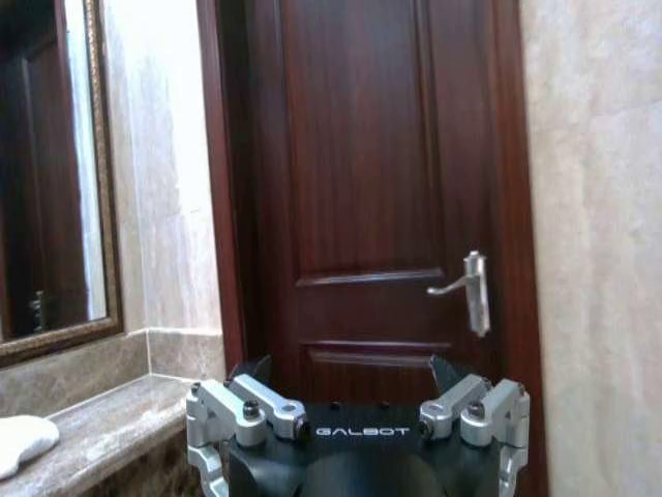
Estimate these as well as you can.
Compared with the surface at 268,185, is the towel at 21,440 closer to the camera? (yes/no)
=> yes
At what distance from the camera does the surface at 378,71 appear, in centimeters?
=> 89.6 cm
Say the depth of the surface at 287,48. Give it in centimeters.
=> 102.1 cm
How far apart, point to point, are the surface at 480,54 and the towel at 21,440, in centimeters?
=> 120.3 cm
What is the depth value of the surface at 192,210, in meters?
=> 1.100 m
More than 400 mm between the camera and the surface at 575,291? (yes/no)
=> yes
